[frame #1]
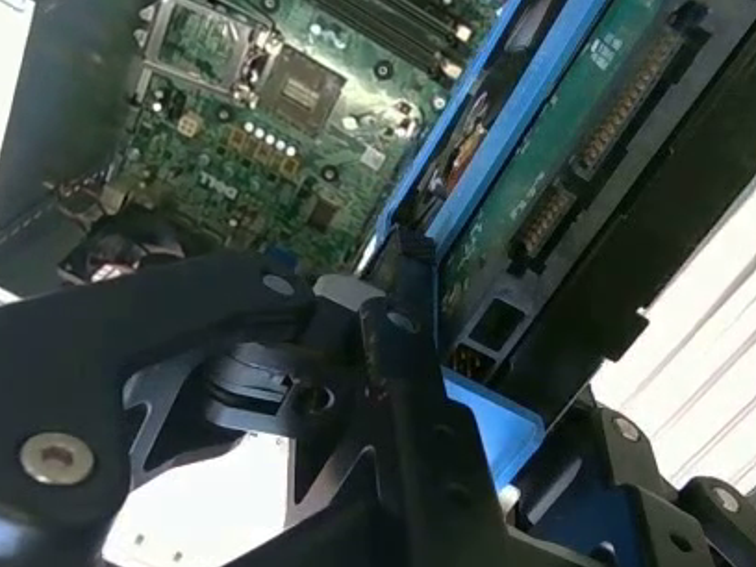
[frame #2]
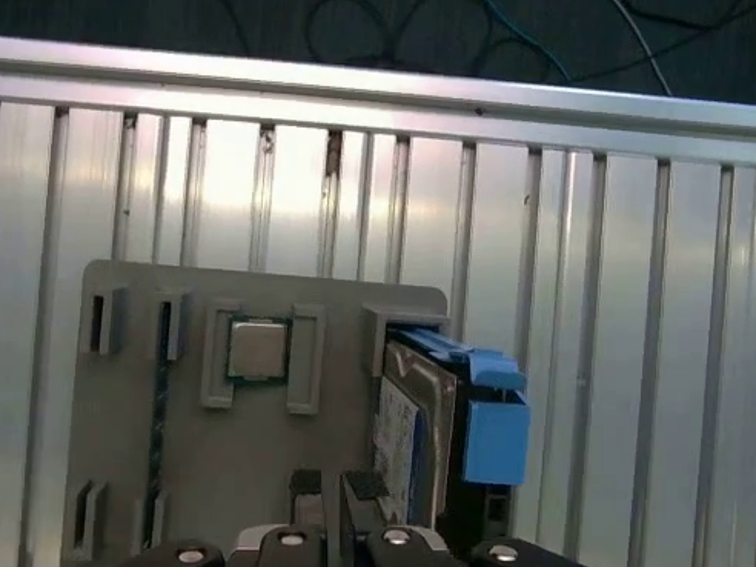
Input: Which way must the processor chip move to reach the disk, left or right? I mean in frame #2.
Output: right
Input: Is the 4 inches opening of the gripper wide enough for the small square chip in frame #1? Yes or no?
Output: yes
